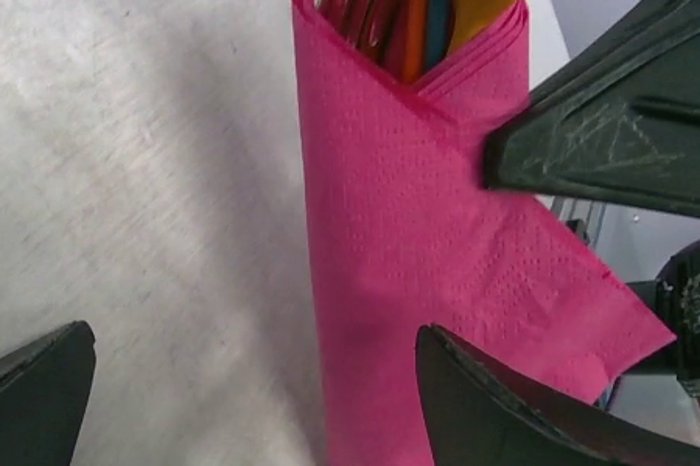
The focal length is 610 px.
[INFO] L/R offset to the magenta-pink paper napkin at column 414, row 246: Right by 4 centimetres
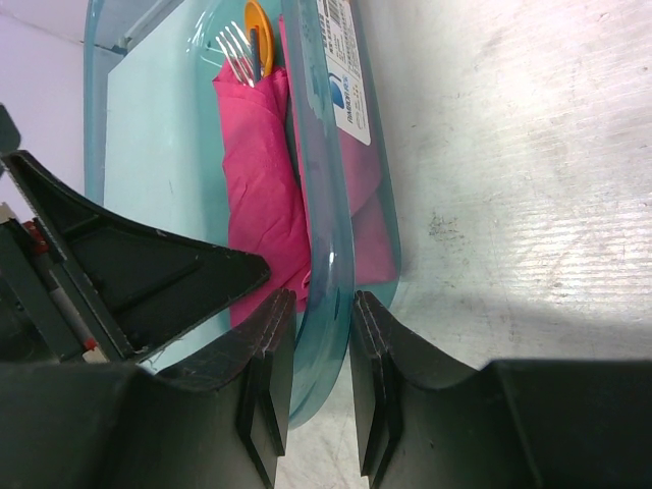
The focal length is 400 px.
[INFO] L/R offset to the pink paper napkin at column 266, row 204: Left by 3 centimetres
